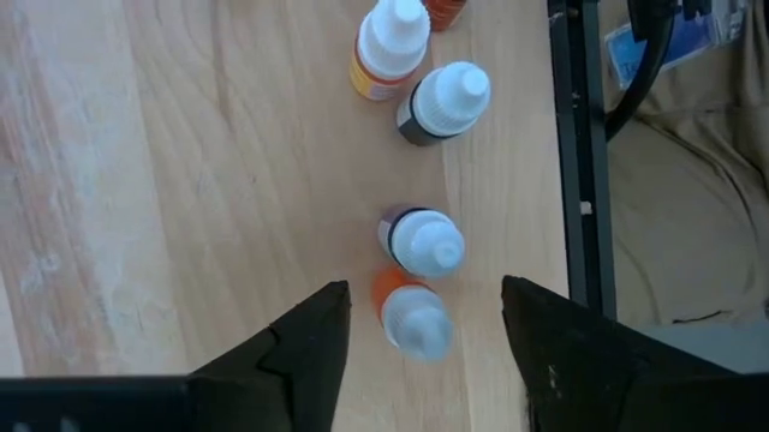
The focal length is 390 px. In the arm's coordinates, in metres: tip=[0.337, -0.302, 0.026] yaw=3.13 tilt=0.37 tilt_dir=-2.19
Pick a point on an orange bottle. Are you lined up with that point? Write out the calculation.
Orange bottle: at (412, 315)
Where the gripper would land: (423, 288)
Offset right in the picture ~ -0.006 m
Offset up in the picture ~ -0.003 m
Picture right, in the arm's axes = (cos(yaw), sin(yaw)) = (cos(3.13), sin(3.13)) = (-1.000, 0.012)
Picture up, in the arm's axes = (-sin(yaw), cos(yaw)) = (-0.012, -1.000)
Move = offset right * picture right + offset up * picture up = -0.006 * (-1.000, 0.012) + (-0.003) * (-0.012, -1.000) = (0.006, 0.003) m
Target = tip + move = (0.337, -0.302) + (0.006, 0.003) = (0.343, -0.299) m
Distance to move = sqrt(0.006**2 + 0.003**2) = 0.007 m
Lined up (within 0.02 m)? 0.007 < 0.02, so yes
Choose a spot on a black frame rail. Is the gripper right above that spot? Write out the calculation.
Black frame rail: at (583, 180)
Where the gripper would land: (423, 288)
Offset right in the picture ~ 0.072 m
Offset up in the picture ~ 0.033 m
Picture right, in the arm's axes = (cos(yaw), sin(yaw)) = (cos(3.13), sin(3.13)) = (-1.000, 0.012)
Picture up, in the arm's axes = (-sin(yaw), cos(yaw)) = (-0.012, -1.000)
Move = offset right * picture right + offset up * picture up = 0.072 * (-1.000, 0.012) + 0.033 * (-0.012, -1.000) = (-0.072, -0.032) m
Target = tip + move = (0.337, -0.302) + (-0.072, -0.032) = (0.265, -0.334) m
Distance to move = sqrt((-0.072)**2 + (-0.032)**2) = 0.079 m
Lined up (within 0.02 m)? 0.079 >= 0.02, so no
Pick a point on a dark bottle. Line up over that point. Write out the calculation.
Dark bottle: at (441, 101)
Where the gripper would land: (423, 288)
Offset right in the picture ~ 0.000 m
Offset up in the picture ~ 0.049 m
Picture right, in the arm's axes = (cos(yaw), sin(yaw)) = (cos(3.13), sin(3.13)) = (-1.000, 0.012)
Picture up, in the arm's axes = (-sin(yaw), cos(yaw)) = (-0.012, -1.000)
Move = offset right * picture right + offset up * picture up = 0.000 * (-1.000, 0.012) + 0.049 * (-0.012, -1.000) = (-0.001, -0.049) m
Target = tip + move = (0.337, -0.302) + (-0.001, -0.049) = (0.336, -0.351) m
Distance to move = sqrt((-0.001)**2 + (-0.049)**2) = 0.049 m
Already lined up (within 0.02 m)? 0.049 >= 0.02, so no
